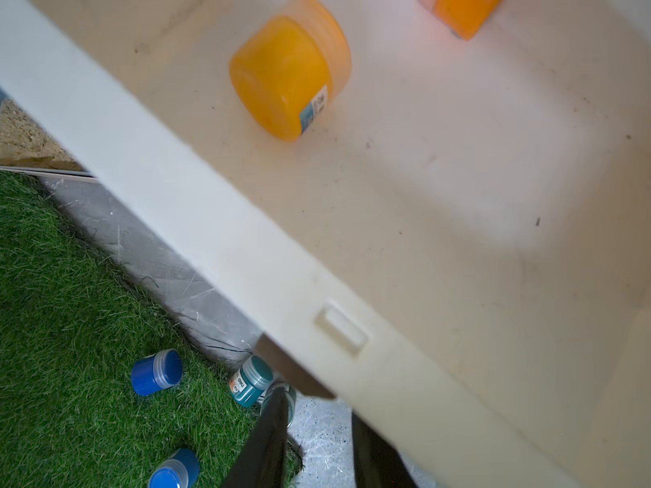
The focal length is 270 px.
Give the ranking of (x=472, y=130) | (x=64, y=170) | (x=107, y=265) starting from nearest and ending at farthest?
(x=472, y=130) < (x=64, y=170) < (x=107, y=265)

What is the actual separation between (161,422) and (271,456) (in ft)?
0.96

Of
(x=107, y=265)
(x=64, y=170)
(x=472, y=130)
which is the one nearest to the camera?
(x=472, y=130)

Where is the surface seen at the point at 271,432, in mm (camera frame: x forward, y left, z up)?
(70, 14, -45)

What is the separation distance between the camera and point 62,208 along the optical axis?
0.29 meters

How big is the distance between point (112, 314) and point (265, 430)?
301mm

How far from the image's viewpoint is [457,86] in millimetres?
147

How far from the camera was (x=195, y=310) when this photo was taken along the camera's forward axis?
0.30 metres

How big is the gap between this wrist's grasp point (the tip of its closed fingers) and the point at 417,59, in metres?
0.16

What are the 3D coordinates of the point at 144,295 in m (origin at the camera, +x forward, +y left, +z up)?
(0.293, 0.200, -0.053)

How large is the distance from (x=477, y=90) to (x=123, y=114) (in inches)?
6.29

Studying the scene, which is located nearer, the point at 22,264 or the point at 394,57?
the point at 394,57

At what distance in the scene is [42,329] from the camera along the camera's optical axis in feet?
0.89

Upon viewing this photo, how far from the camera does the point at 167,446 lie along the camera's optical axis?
27.5 cm

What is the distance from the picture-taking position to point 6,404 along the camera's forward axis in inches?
10.20

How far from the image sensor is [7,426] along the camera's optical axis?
0.26 m

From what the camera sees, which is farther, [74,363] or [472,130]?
[74,363]

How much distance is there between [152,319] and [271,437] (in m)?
0.28

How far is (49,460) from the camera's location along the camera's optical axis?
261 mm

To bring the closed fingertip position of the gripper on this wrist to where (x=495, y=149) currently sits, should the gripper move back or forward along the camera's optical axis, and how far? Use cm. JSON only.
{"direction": "forward", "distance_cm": 5.0}

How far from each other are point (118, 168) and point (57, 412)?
0.36 metres

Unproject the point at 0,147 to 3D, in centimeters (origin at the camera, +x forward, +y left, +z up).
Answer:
(25.8, 32.3, 8.9)

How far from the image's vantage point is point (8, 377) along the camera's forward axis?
0.26 metres

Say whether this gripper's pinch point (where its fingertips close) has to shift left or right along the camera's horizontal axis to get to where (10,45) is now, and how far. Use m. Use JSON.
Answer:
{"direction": "left", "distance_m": 0.065}

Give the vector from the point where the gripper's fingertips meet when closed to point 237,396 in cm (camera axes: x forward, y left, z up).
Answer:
(18.4, 8.9, -9.6)

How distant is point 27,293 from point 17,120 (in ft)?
0.54

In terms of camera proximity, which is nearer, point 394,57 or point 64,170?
point 394,57
